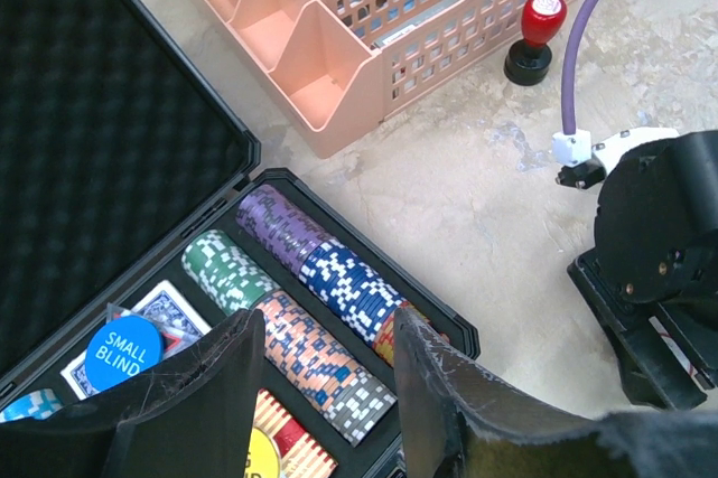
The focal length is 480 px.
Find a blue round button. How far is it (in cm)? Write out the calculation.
Pixel: (122, 355)
Edges: (85, 367), (157, 330)
Span in pixels = sqrt((157 - 85)^2 + (367 - 330)^2) = 81 px
Actual span: about 4.9 cm
Distance = focal length * actual span / span in pixels = 480 * 4.9 / 81 = 29.0 cm
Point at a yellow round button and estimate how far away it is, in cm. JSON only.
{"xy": [260, 476], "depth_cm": 26.5}
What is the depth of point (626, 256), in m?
0.18
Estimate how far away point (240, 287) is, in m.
0.32
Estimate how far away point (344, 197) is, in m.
0.42
